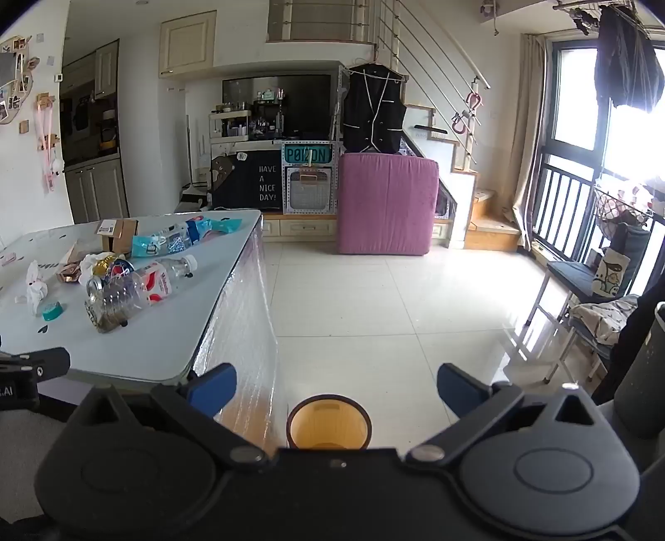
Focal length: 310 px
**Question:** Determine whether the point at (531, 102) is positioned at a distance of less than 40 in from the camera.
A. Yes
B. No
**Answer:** B

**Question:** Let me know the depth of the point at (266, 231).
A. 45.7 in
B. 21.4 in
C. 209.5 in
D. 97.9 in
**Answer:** D

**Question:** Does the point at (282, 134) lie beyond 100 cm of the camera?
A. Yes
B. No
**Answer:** A

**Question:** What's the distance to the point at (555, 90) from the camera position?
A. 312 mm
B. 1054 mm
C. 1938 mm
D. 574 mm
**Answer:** C

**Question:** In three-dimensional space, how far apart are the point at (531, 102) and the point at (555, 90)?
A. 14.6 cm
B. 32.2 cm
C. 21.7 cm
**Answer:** B

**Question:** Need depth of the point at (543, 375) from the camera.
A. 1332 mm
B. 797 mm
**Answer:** A

